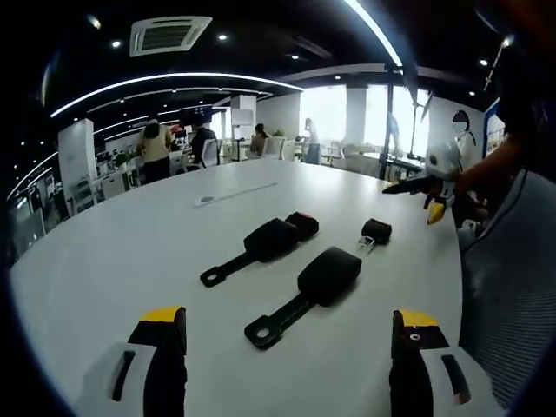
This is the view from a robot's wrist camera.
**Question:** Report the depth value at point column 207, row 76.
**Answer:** 117.6 in.

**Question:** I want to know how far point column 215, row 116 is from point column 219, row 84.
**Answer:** 50.7 in.

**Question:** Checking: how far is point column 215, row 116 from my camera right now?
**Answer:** 186.6 in.

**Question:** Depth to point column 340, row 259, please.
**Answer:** 8.3 in.

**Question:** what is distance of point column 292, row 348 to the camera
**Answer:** 5.5 in.

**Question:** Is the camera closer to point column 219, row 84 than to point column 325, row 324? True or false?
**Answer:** False.

